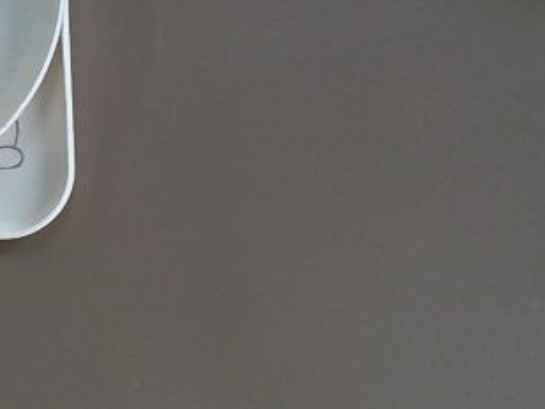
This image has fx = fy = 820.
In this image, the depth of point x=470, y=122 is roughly 0.40 m.
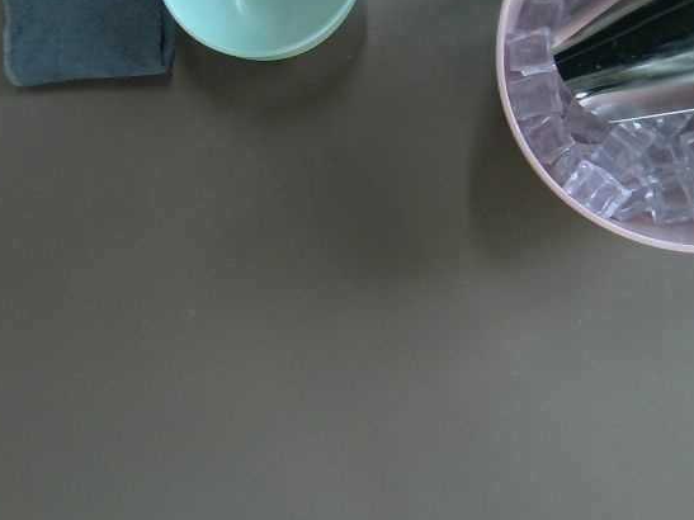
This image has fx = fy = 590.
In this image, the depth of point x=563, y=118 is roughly 0.32 m.
